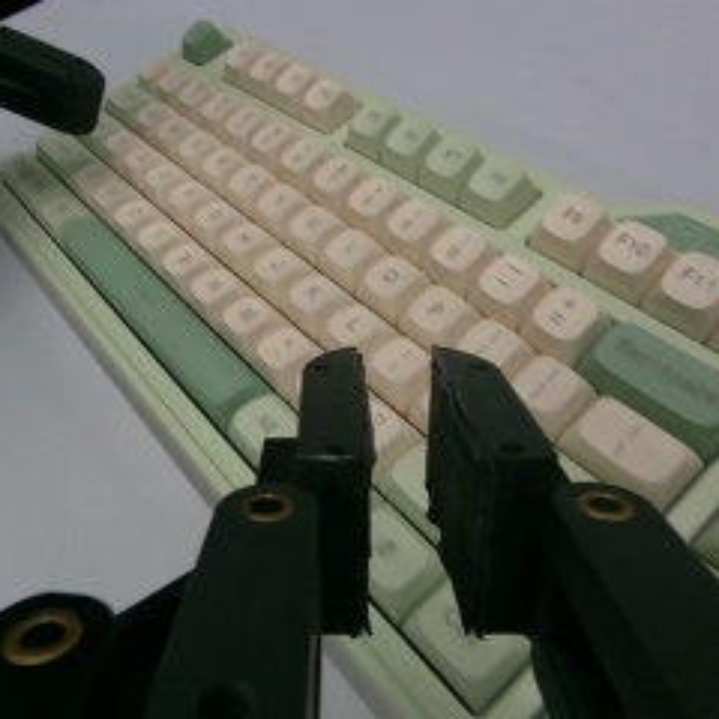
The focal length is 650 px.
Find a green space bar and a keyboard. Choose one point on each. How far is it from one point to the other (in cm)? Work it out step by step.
Green space bar: pixel (217, 378), depth ≈ 18.7 cm
Keyboard: pixel (274, 223), depth ≈ 22.2 cm
Difference in the image plane ≈ 5.4 cm
Depth difference = 22.2 − 18.7 = 3.5 cm
Total distance = √(difference in the image plane² + depth difference²) = √(5.4² + 3.5²) = 6.4 cm
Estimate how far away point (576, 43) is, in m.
0.305
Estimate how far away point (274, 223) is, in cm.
22.2
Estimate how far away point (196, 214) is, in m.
0.232
